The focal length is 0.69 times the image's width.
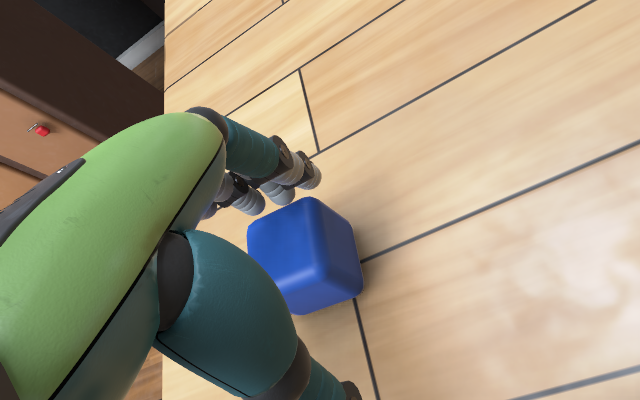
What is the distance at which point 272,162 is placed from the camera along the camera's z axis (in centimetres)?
17.2

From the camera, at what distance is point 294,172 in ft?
0.63

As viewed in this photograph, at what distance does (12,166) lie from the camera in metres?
1.54

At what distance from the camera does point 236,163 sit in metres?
0.15

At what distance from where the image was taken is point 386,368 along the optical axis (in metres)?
0.23

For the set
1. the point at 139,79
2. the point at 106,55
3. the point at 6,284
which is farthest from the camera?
the point at 139,79

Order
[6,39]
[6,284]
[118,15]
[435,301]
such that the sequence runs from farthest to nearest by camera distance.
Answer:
1. [118,15]
2. [6,39]
3. [435,301]
4. [6,284]

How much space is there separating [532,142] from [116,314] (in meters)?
0.22

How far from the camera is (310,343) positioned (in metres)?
0.26

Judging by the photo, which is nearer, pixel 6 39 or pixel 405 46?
pixel 405 46

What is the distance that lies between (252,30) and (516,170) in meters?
0.29

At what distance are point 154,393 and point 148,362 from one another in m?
0.12

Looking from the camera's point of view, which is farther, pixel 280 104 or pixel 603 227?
pixel 280 104

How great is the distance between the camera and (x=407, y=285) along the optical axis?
24.1 cm

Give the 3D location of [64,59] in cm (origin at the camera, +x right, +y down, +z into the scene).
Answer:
(-86.0, -47.3, 149.8)

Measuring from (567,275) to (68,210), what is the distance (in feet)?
0.66

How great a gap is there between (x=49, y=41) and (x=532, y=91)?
1659 mm

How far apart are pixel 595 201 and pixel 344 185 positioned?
140mm

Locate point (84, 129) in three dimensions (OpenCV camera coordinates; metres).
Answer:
(-0.773, -0.231, 1.461)

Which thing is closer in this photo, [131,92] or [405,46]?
[405,46]

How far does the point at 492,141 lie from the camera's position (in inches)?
9.74

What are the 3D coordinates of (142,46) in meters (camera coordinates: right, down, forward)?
(-1.015, -0.878, 2.544)

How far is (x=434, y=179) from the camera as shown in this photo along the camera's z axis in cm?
25.7
